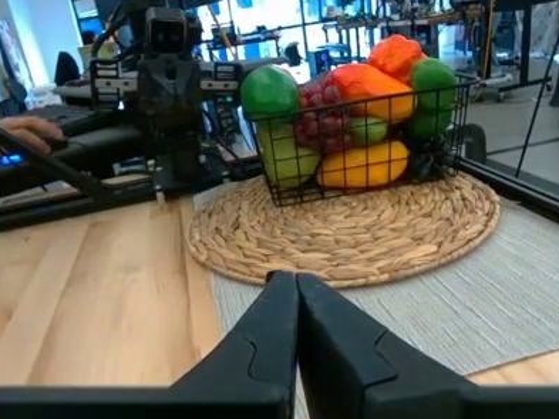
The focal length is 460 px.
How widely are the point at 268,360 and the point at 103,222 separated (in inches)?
25.86

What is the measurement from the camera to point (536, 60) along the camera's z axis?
480.0 centimetres

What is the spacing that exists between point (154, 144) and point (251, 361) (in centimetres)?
72.8

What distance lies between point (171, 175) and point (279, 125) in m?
0.264

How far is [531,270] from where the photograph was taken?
0.420 m

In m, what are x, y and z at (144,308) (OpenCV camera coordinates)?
(-0.132, 0.097, 0.442)

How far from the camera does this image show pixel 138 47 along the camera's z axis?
598 mm

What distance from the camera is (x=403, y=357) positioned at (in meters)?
0.066

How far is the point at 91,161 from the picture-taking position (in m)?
0.904

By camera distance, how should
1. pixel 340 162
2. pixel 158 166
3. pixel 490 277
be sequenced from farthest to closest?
1. pixel 158 166
2. pixel 340 162
3. pixel 490 277

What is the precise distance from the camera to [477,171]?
616mm

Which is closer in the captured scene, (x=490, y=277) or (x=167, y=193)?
(x=490, y=277)

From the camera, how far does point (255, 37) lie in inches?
176.05

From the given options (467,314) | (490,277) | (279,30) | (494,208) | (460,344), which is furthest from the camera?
(279,30)

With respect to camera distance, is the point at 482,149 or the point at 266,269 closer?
the point at 266,269

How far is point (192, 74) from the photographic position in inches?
21.40

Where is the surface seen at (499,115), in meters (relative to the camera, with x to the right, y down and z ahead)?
(1.921, -0.821, 4.125)

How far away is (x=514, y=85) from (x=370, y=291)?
4845 millimetres

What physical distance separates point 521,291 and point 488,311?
42mm

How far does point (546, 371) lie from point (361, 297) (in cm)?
14.8

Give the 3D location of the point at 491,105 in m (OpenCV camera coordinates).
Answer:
(2.006, -0.986, 4.478)

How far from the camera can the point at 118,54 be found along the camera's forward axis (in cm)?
59.6

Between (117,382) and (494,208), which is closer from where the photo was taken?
(117,382)
